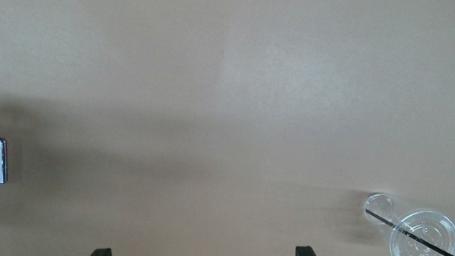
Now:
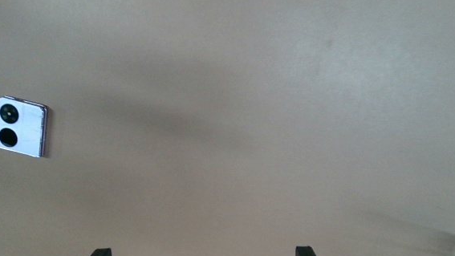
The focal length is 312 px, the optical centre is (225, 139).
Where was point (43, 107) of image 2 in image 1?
[2, 139]
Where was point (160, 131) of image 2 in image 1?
[102, 143]
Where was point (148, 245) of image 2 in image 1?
[108, 246]
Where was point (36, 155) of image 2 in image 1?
[0, 181]
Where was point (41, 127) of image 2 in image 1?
[2, 156]
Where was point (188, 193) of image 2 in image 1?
[134, 192]
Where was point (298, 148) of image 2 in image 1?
[216, 139]
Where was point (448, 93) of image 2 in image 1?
[322, 76]
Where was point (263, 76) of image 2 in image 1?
[177, 86]
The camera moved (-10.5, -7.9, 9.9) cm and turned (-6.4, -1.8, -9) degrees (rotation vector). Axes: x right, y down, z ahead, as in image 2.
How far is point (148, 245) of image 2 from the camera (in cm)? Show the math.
In image 1: (108, 246)
Lens distortion: small
With the camera's turn undone = (108, 246) rotated by (6.4, 1.8, 9) degrees = (110, 190)
Disparity in y = 190 - 245 = -55 px
Pixels from centre = 190 - 139 = 51 px
Depth = (focal length * move down - pixels from centre * move ahead) / disparity = (312 * (-7.9) - 51 * 9.9) / (-55) = (-2464.8 - 504.9) / (-55) = -2969.7 / (-55) = 54.0 cm
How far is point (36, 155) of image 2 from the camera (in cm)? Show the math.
In image 1: (0, 181)
Lens distortion: small
With the camera's turn undone = (0, 181) rotated by (6.4, 1.8, 9) degrees = (14, 112)
Disparity in y = 112 - 155 = -43 px
Pixels from centre = 112 - 139 = -27 px
Depth = (focal length * move down - pixels from centre * move ahead) / disparity = (312 * (-7.9) - (-27) * 9.9) / (-43) = (-2464.8 - (-267.3)) / (-43) = -2197.5 / (-43) = 51.1 cm
